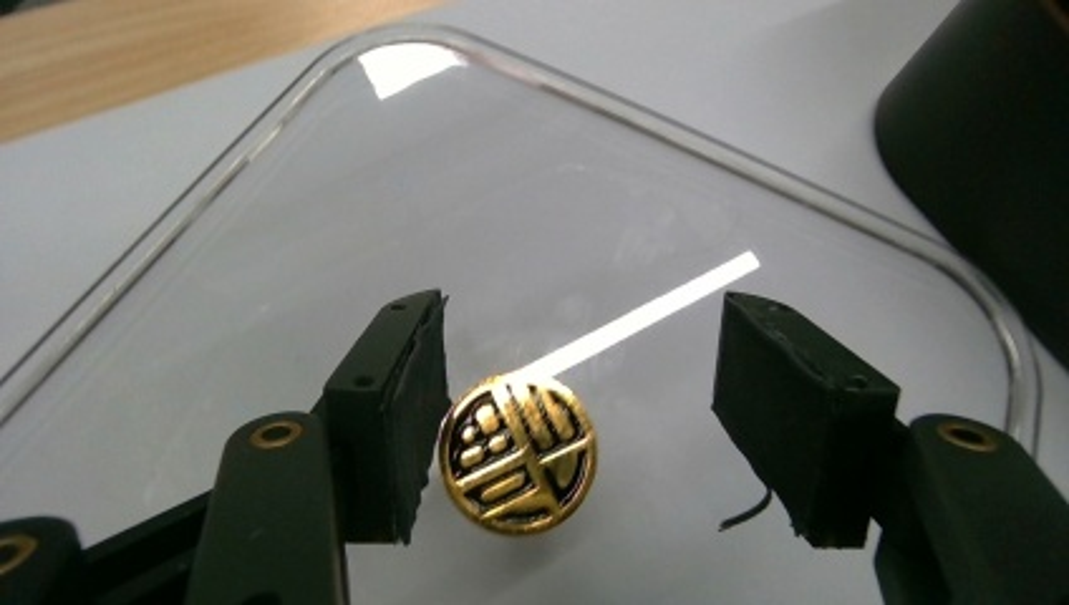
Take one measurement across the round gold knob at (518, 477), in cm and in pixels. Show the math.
Real size ≈ 3.1 cm
Edge pixels: (518, 376), (518, 533)
Apparent size = 533 − 376 = 157 px
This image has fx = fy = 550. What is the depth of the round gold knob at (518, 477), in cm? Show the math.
Distance = focal length × real size / apparent size = 550 × 3.1 / 157 = 10.9 cm
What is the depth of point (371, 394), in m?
0.070
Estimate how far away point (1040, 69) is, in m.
0.141
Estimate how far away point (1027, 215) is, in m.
0.158
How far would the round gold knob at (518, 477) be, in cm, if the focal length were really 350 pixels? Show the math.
Distance = focal length × real size / apparent size = 350 × 3.1 / 157 = 6.9 cm
